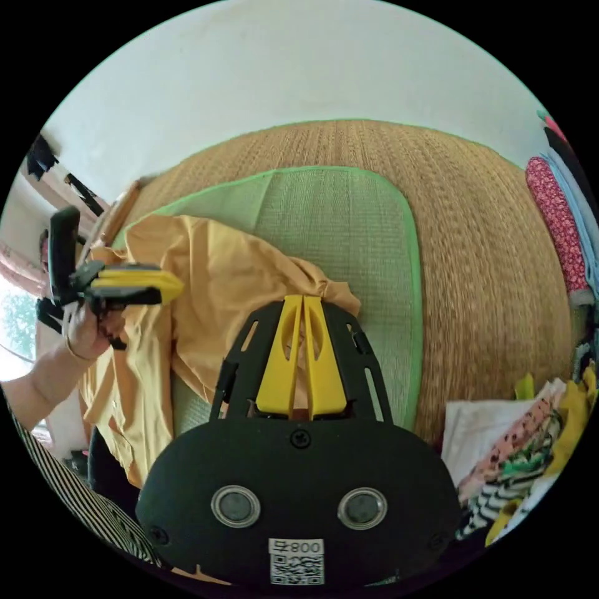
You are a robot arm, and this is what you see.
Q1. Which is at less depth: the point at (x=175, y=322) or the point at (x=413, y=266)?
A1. point at (x=413, y=266)

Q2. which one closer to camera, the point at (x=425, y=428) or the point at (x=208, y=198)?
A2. point at (x=425, y=428)

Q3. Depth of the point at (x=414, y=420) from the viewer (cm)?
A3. 16.5

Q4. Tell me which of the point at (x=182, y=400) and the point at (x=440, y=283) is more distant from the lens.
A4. point at (x=182, y=400)

